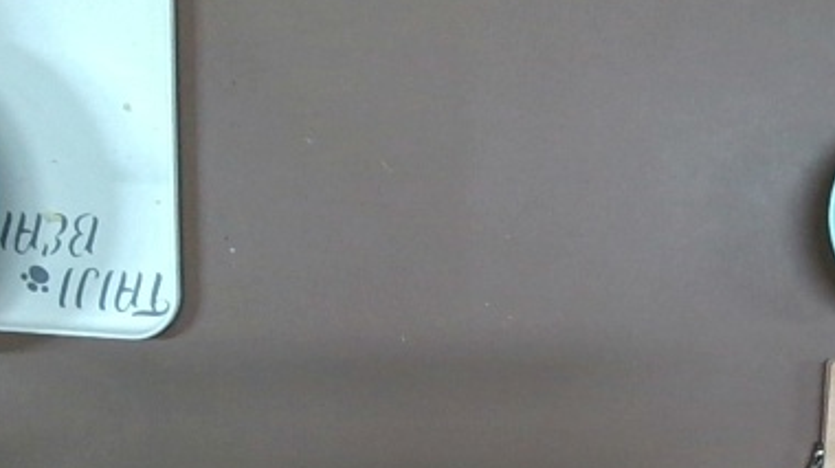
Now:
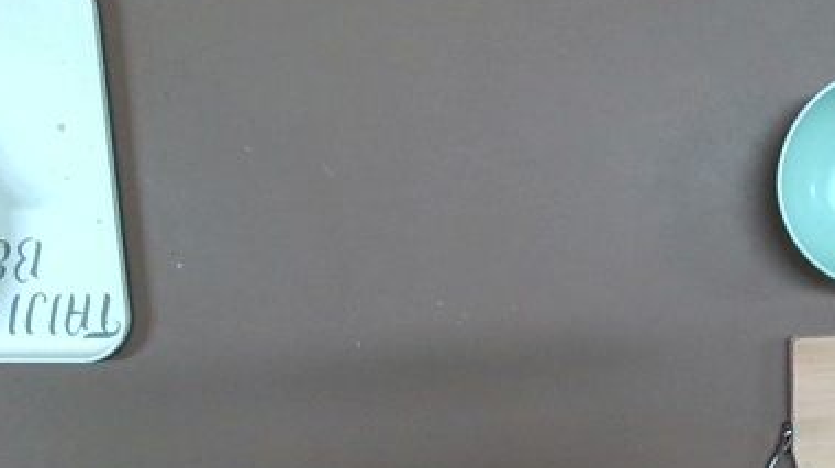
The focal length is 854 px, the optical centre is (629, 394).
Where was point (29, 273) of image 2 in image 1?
[84, 248]
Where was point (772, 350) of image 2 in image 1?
[809, 371]
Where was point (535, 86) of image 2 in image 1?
[596, 99]
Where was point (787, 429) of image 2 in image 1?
[819, 449]
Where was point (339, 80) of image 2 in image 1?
[405, 79]
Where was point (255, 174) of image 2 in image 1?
[315, 166]
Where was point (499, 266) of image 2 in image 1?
[548, 272]
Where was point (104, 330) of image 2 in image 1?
[153, 309]
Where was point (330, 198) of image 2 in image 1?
[387, 194]
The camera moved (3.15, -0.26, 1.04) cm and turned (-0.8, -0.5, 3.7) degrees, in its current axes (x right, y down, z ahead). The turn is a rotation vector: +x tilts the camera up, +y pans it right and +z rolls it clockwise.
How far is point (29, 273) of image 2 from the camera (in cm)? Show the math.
In image 1: (84, 248)
Lens distortion: small
Without the rotation = (84, 248) rotated by (0.8, 0.5, -3.7) degrees = (85, 272)
Parallax in x = 85 - 29 = 56 px
Pixels from centre = 85 - 629 = -544 px
Depth = (focal length × move right - pixels from centre × move ahead) / parallax = (854 × 3.15 - (-544) × 1.04) / 56 = (2690.1 - (-565.76)) / 56 = 3255.86 / 56 = 58.1 cm
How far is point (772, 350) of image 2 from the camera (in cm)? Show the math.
In image 1: (809, 371)
Lens distortion: small
Without the rotation = (809, 371) rotated by (0.8, 0.5, -3.7) degrees = (815, 347)
Parallax in x = 815 - 772 = 43 px
Pixels from centre = 815 - 629 = 186 px
Depth = (focal length × move right - pixels from centre × move ahead) / parallax = (854 × 3.15 - 186 × 1.04) / 43 = (2690.1 - 193.44) / 43 = 2496.66 / 43 = 58.1 cm
